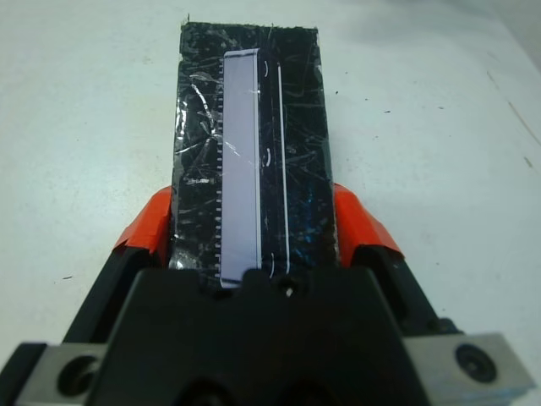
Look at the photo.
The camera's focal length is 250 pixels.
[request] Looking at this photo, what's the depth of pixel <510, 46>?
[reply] Seen from the camera, pixel <510, 46> lies at a depth of 8.0 inches.
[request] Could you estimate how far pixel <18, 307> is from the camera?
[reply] From the lens, pixel <18, 307> is about 4.2 inches away.
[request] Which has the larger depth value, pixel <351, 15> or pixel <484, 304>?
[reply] Seen from the camera, of pixel <351, 15> and pixel <484, 304> the further one is pixel <351, 15>.
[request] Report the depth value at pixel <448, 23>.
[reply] The distance between the camera and pixel <448, 23> comes out to 8.2 inches.
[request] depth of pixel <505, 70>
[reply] In camera coordinates, pixel <505, 70> has a depth of 7.5 inches.
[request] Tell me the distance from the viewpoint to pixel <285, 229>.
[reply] The camera sees pixel <285, 229> at a depth of 3.7 inches.
